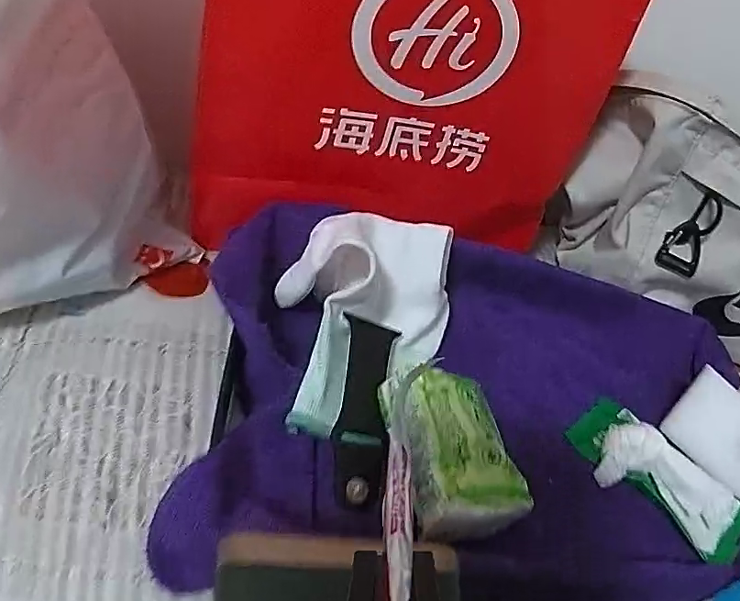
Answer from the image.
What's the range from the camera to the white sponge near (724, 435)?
Somewhere near 27.6 cm.
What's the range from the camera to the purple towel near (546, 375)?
Somewhere near 33.0 cm.
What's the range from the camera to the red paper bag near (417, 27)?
Somewhere near 26.2 cm.
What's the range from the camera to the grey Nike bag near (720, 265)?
Somewhere near 34.8 cm.
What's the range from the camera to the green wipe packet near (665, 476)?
Somewhere near 26.8 cm.
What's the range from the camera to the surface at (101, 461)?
Somewhere near 22.4 cm.
